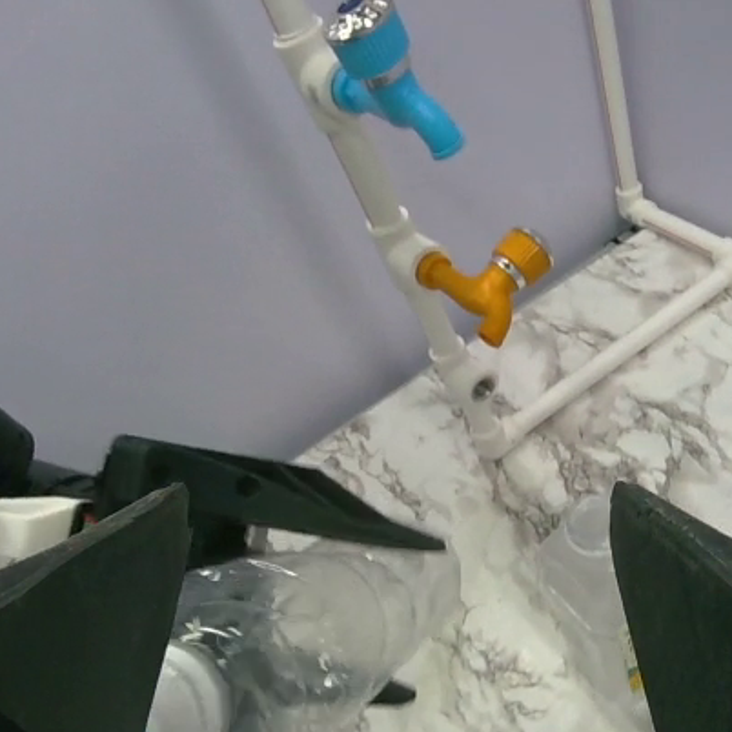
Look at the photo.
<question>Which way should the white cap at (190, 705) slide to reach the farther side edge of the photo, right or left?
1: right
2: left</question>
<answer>1</answer>
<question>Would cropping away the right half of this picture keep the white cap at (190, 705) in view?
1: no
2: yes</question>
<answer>2</answer>
